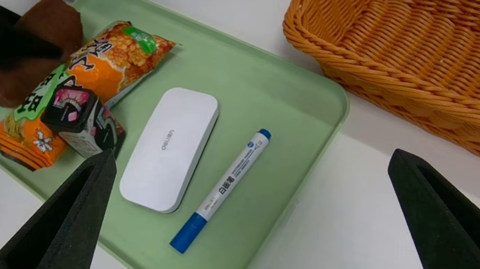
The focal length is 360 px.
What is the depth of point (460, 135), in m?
0.318
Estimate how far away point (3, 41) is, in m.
0.355
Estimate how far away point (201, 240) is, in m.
0.335
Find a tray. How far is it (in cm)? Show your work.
Location: (274, 96)
Edge pixels: (120, 260), (221, 33)
Size in the image = √((221 - 120)² + (260 - 33)²) = 248 px
Actual size ≈ 27.8 cm
Distance = focal length × actual size / size in the image = 360 × 27.8 / 248 = 40.4 cm
